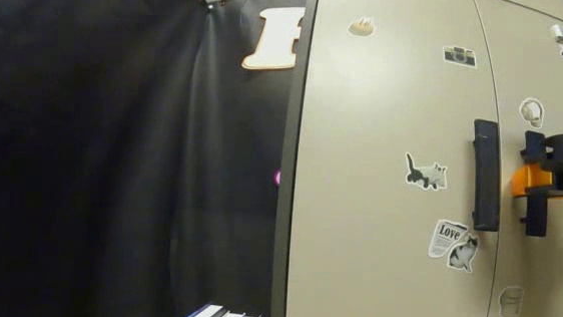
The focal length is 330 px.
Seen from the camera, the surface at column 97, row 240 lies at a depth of 55 centimeters.
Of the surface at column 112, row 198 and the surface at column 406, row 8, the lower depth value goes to the surface at column 406, row 8.
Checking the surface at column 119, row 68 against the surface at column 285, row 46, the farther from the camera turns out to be the surface at column 285, row 46.
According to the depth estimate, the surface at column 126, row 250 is 63 centimeters from the camera.
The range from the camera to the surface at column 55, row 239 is 45 centimeters.
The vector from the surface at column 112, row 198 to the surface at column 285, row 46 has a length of 64 centimeters.
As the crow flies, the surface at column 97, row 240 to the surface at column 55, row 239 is 11 centimeters.
